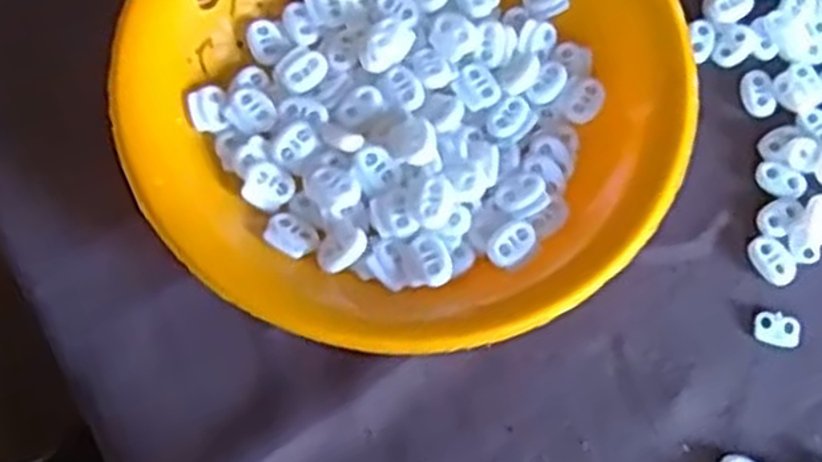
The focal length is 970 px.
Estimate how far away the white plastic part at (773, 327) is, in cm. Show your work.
Opposite edges: (752, 329), (801, 329)
Actual span ≈ 2.1 cm
Apparent span = 801 - 752 = 49 px
Depth = focal length × actual span / apparent span = 970 × 2.1 / 49 = 41.6 cm
